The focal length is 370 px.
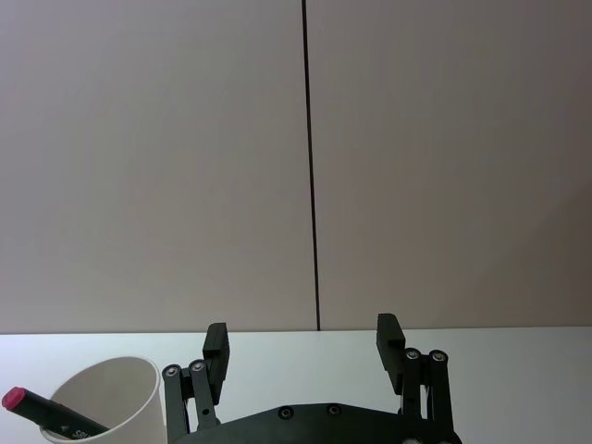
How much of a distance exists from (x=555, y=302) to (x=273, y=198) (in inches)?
15.50

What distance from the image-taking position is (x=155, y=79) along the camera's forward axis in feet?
1.360

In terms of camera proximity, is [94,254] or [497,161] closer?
[497,161]

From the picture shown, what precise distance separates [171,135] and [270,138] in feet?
0.395

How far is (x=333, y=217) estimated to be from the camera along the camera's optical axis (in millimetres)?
459

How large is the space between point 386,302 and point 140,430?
1.088ft

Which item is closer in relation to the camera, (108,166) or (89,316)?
(108,166)

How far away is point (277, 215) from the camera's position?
46.5 centimetres

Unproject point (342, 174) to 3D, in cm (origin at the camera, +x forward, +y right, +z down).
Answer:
(43.7, 5.8, -5.7)

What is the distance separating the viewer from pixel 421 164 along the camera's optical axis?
422 millimetres

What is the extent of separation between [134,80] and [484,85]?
388mm

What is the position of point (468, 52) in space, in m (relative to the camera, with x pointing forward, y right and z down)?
(0.373, 0.181, -0.176)

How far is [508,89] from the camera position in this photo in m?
0.383

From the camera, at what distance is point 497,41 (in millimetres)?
367

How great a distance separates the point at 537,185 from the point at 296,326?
1.170 ft

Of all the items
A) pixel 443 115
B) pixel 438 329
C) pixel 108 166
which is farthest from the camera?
pixel 438 329

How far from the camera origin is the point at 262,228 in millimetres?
473

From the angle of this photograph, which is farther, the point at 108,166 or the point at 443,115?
the point at 108,166

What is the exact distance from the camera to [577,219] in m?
0.428

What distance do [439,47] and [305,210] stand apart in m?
0.231

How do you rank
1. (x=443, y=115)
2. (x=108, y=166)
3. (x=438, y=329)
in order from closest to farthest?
(x=443, y=115), (x=108, y=166), (x=438, y=329)

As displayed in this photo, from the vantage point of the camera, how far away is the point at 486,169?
41.7 centimetres

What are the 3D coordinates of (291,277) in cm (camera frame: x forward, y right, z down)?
(49.7, -0.3, 7.6)
